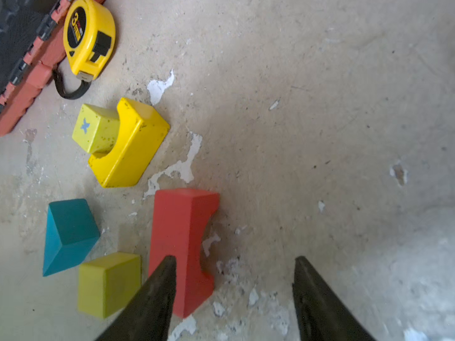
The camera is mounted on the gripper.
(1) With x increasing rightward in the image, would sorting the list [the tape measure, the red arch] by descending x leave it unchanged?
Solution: no
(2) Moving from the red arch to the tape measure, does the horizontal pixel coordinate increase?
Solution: no
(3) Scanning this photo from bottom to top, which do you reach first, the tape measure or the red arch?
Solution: the red arch
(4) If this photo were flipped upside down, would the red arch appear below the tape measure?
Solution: no
